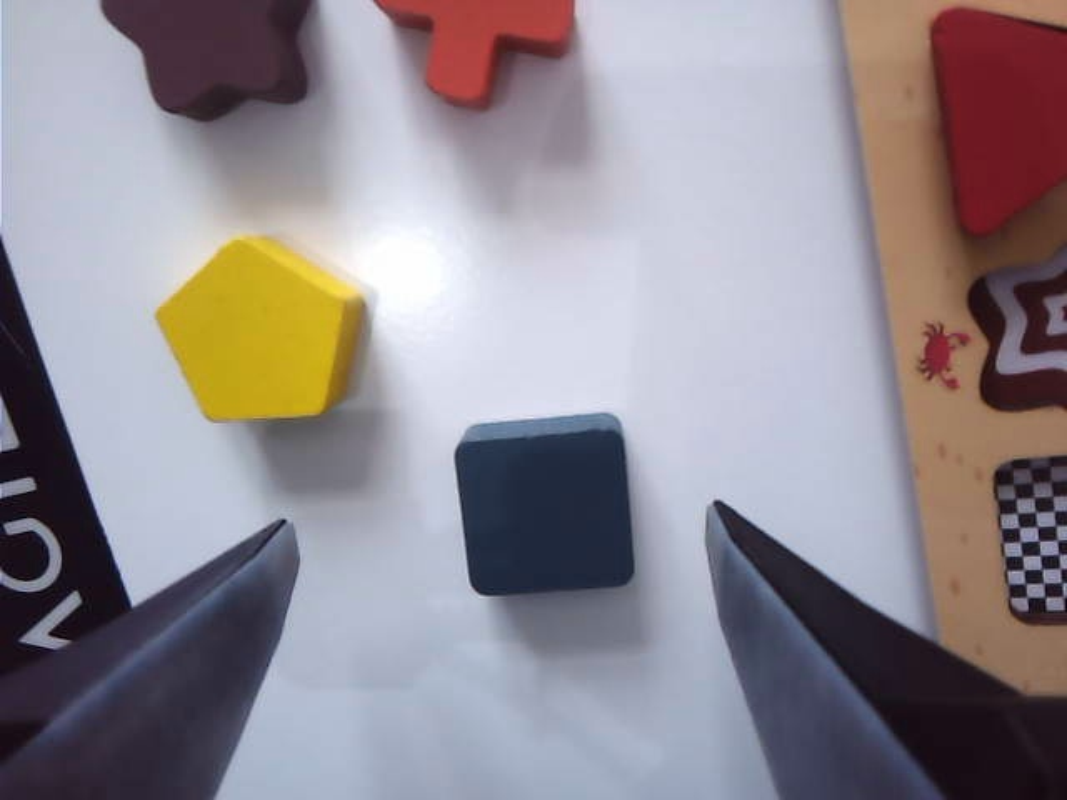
To crop this photo so the yellow pentagon stays in but the cube at pixel <542, 482> is cut off, which side should I trim from, right or left?
Answer: right
Which way would a fan aimed from the cube at pixel <542, 482> at the yellow pentagon push the air, right or left as seen by the camera?
Answer: left
